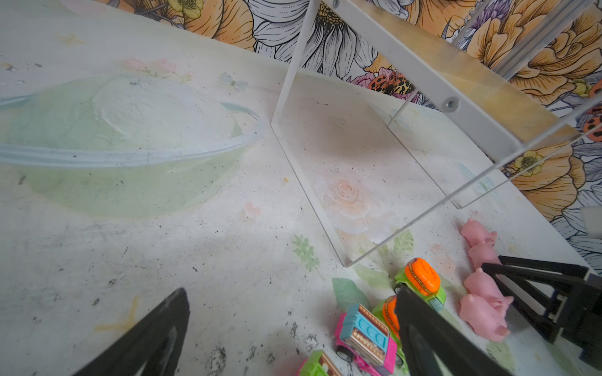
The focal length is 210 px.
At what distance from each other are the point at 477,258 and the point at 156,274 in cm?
38.2

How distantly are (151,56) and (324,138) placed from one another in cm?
27.3

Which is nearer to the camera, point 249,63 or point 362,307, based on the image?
point 362,307

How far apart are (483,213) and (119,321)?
1.763 ft

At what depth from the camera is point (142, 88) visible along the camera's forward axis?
10.08 inches

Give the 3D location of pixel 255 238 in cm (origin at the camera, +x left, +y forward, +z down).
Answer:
(3.6, 19.8, 5.0)

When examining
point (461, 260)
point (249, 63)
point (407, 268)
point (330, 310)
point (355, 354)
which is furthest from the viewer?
point (249, 63)

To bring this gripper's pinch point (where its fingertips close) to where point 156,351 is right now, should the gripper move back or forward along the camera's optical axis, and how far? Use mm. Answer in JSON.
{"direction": "back", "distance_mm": 19}

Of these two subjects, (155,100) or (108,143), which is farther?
(155,100)

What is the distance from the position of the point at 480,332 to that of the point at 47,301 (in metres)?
0.371

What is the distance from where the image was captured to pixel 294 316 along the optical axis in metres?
0.172

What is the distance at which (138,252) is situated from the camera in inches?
6.17

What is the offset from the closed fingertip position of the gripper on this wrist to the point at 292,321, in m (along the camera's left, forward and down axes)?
(0.000, 0.075, 0.054)

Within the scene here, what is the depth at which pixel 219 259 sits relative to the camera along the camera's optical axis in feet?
0.577

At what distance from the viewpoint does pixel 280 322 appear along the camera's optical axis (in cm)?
16.6

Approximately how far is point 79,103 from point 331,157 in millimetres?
295

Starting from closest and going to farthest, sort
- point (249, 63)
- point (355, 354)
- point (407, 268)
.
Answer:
point (355, 354)
point (407, 268)
point (249, 63)

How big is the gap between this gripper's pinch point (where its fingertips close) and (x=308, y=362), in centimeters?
7.1

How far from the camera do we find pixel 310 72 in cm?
48.0

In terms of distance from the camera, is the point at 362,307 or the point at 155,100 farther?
the point at 155,100

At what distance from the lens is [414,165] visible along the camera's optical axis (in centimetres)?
40.6

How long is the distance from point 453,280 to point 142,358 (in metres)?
0.325

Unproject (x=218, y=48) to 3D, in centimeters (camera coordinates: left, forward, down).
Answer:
(13.7, 38.5, -22.6)

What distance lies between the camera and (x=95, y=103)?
0.718ft

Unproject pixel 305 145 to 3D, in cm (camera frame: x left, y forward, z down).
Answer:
(-1.7, 31.1, -4.9)

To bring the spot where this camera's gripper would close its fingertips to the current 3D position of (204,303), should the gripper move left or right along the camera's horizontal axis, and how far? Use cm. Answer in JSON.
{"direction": "left", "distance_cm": 6.4}

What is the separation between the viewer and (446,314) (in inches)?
9.13
